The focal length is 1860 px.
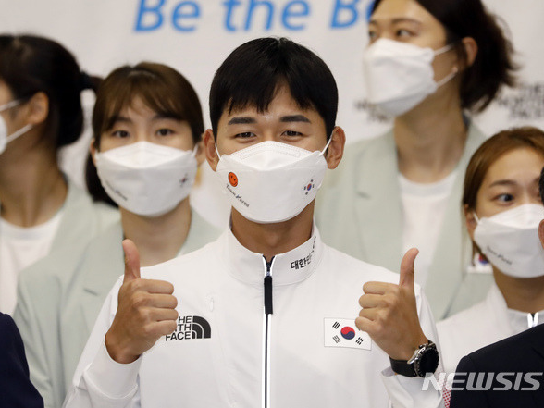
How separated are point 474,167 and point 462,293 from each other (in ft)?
2.70

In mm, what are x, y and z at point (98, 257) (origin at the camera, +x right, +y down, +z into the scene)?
(-625, 193, 6693)

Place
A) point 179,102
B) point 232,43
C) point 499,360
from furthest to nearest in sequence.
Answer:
point 232,43 → point 179,102 → point 499,360

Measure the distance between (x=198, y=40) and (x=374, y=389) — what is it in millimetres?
3464

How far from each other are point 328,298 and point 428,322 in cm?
25

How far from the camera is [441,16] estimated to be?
7.08m

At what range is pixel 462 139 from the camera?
7.31 meters

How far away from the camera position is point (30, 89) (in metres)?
7.41

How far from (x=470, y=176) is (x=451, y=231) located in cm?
76

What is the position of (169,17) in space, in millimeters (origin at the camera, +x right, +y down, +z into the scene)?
(-422, -771, 7670)

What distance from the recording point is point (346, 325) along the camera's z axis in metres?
4.47

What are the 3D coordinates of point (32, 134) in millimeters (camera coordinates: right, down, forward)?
(-967, -281, 7520)

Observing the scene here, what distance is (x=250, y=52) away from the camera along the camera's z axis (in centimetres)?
471

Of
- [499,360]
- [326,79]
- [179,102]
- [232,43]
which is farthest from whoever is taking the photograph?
[232,43]

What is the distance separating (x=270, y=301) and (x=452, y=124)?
118 inches

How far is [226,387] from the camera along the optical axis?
14.3ft

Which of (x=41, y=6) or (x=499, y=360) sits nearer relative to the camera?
(x=499, y=360)

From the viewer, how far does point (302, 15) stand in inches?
296

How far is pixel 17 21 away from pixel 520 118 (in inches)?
84.0

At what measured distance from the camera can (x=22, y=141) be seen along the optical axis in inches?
296

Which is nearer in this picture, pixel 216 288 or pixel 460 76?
pixel 216 288

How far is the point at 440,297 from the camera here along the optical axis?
680 cm

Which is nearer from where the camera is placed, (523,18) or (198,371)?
(198,371)
